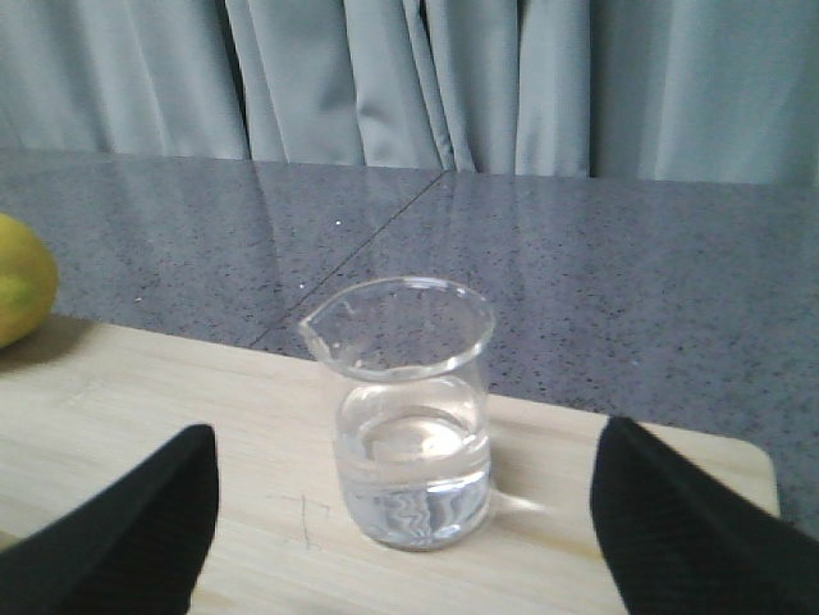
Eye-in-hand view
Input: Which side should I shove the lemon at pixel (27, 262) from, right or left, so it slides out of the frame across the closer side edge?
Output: right
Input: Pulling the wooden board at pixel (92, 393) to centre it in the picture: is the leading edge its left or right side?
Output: right
